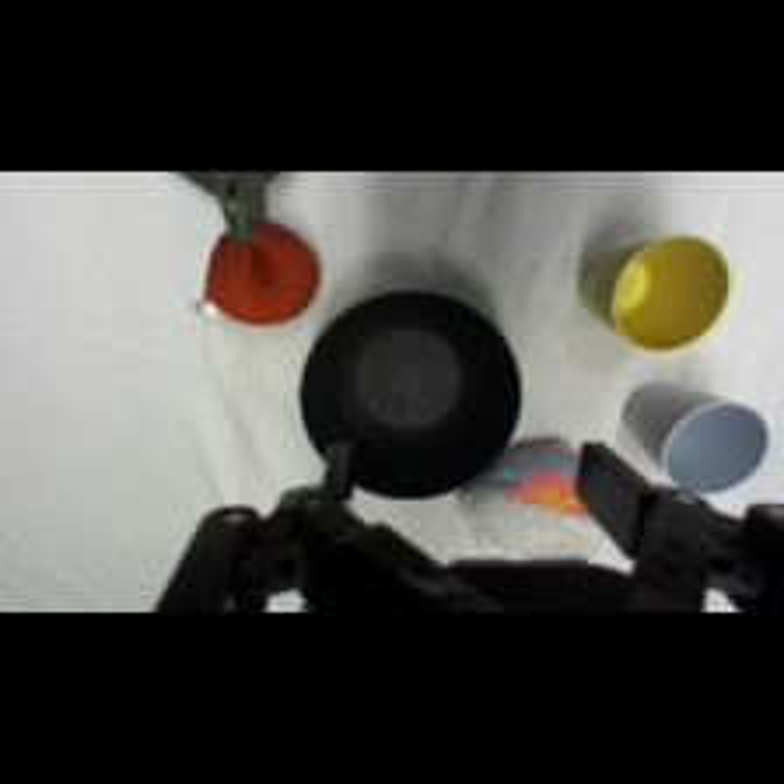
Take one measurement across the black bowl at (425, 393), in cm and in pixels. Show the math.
Real span ≈ 16.9 cm
Edge pixels: (336, 321), (482, 467)
Span in the image = √((482 − 336)² + (467 − 321)²) = 206 px
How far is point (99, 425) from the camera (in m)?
0.414
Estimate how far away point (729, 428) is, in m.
0.342
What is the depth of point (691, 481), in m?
0.346
